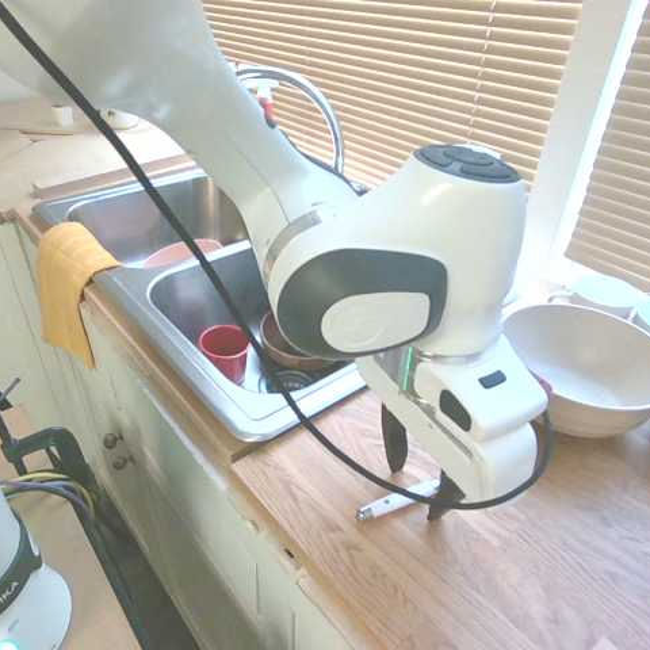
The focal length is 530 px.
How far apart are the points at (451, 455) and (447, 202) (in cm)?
21.1
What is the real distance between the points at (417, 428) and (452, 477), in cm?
5.0
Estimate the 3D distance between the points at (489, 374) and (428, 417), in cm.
7.7
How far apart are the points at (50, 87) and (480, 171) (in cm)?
23.6
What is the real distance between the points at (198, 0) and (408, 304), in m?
0.199
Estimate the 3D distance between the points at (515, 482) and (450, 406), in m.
0.076
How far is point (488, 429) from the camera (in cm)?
36.2
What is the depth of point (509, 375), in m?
0.387
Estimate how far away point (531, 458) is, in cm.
38.8
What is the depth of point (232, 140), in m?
0.373
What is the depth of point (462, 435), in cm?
38.9
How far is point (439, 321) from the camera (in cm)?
35.0
